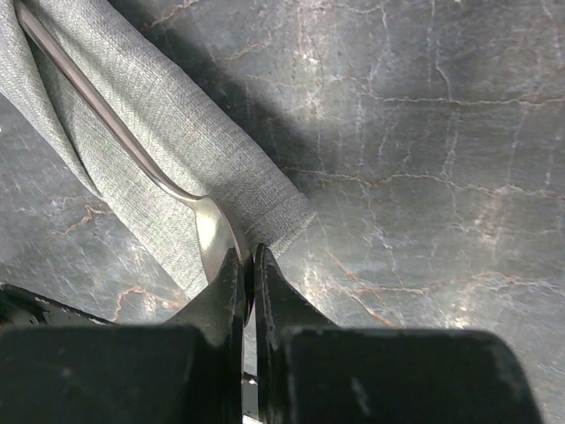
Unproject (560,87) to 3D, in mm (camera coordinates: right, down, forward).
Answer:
(85, -38, 123)

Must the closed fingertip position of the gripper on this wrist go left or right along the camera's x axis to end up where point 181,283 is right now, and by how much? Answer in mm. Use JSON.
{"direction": "left", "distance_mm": 42}

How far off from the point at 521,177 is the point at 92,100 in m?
0.172

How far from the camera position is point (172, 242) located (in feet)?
0.627

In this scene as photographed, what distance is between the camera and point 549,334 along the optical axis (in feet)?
0.539

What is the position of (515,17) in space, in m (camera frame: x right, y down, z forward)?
(0.069, -0.058, 0.119)

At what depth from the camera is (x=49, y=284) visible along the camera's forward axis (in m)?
0.317

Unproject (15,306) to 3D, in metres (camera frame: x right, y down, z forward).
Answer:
(-0.256, 0.091, 0.345)

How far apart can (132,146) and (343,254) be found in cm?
10.9

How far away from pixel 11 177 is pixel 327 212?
23.2 centimetres

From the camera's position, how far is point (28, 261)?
12.24 inches

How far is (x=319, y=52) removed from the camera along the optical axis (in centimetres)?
14.4

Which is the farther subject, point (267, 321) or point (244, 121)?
point (244, 121)

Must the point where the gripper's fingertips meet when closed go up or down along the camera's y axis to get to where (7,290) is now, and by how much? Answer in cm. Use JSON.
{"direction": "down", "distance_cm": 5.9}

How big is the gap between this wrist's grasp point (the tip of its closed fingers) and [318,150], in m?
0.053

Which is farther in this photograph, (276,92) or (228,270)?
(276,92)

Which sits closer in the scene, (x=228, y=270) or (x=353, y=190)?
(x=228, y=270)

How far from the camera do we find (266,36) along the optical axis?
14.8 cm

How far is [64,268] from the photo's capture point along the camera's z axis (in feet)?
0.962

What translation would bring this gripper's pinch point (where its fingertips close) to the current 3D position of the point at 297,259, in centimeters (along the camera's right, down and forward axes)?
(1.9, 0.7, 4.7)

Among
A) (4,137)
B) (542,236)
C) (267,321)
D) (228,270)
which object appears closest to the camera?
(267,321)

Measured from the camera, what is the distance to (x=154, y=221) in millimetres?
190

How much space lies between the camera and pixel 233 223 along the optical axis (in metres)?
0.145

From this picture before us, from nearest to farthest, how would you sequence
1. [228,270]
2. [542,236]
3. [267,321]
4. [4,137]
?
[267,321] → [228,270] → [542,236] → [4,137]

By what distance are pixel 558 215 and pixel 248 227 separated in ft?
0.367

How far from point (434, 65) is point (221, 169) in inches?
3.36

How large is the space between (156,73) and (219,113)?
0.030 metres
